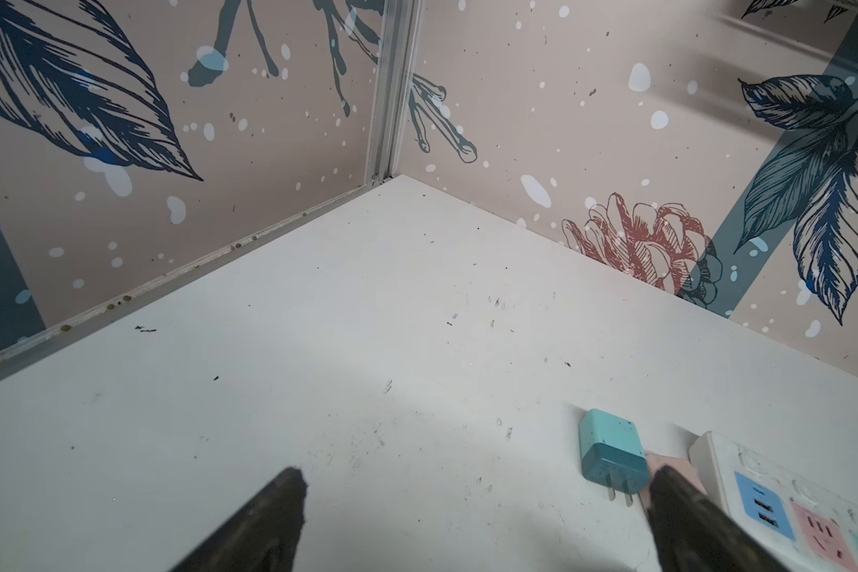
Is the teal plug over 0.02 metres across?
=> Yes.
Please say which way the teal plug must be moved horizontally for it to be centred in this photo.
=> Left.
